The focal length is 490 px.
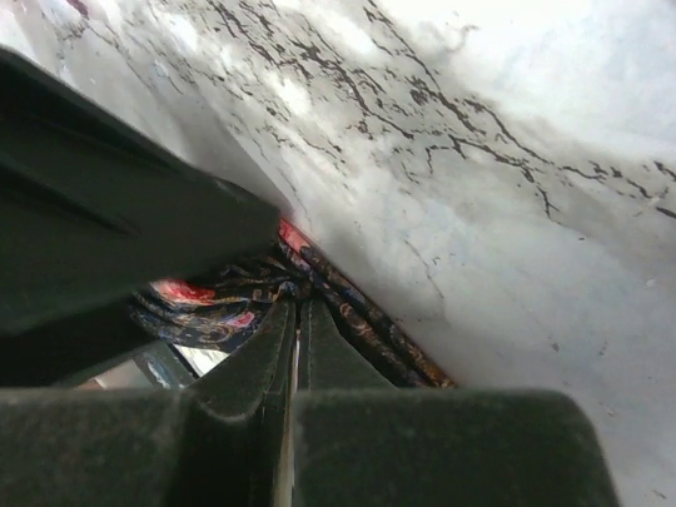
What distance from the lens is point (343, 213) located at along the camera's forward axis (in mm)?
123

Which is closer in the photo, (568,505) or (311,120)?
(568,505)

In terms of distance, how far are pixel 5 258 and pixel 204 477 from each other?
0.087 metres

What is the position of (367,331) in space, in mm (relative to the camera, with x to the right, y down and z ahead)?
(8, 21, 136)

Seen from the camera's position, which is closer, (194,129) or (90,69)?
(194,129)

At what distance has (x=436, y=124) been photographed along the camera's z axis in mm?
90

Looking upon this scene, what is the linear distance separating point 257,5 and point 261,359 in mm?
75

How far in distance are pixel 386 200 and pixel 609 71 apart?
5.2cm

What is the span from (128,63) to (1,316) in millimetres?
98

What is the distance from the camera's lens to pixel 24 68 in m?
0.108

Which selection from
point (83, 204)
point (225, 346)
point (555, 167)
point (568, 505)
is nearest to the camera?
point (568, 505)

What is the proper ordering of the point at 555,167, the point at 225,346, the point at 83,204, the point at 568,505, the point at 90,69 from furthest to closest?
the point at 90,69 > the point at 225,346 > the point at 83,204 > the point at 555,167 > the point at 568,505

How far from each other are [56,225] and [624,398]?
124 mm

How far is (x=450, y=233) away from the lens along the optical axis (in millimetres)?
102

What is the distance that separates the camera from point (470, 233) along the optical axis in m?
0.099

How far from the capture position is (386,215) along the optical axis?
0.113 metres

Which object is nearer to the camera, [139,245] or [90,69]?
[139,245]

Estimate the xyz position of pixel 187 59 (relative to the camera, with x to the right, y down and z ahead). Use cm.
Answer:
(-4.2, -5.4, 13.4)

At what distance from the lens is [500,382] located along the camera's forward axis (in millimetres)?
117

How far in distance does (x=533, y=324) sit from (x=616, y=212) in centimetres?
3.2

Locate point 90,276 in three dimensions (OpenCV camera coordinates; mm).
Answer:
(-55, 5, 107)

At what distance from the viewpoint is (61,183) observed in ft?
0.374

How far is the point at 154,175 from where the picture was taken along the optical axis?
12.3 centimetres
